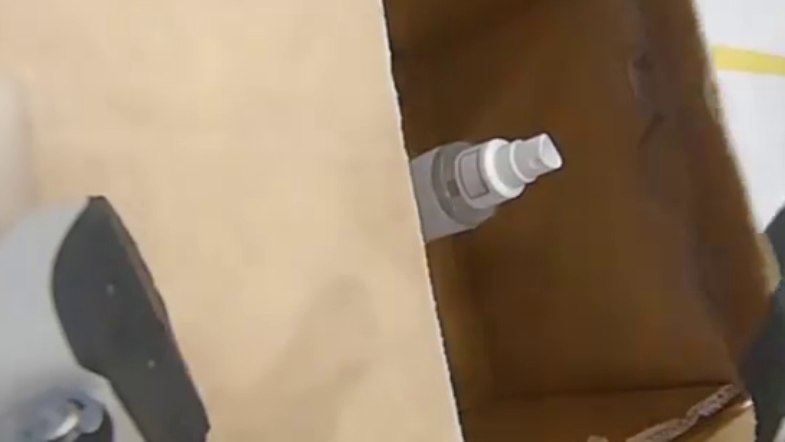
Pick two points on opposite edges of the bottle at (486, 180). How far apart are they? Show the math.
Actual span ≈ 2.9 cm
Opposite edges: (474, 142), (496, 209)
Apparent span = √((496 − 474)² + (209 − 142)²) = 71 px
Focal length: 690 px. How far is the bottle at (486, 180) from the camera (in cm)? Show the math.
Distance from the camera = focal length × actual span ÷ apparent span = 690 × 2.9 ÷ 71 = 28.2 cm
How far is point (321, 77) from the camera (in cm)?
18.3
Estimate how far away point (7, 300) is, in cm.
8.5
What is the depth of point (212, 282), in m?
0.151
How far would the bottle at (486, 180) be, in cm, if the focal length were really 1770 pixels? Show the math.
Distance from the camera = focal length × actual span ÷ apparent span = 1770 × 2.9 ÷ 71 = 72.3 cm
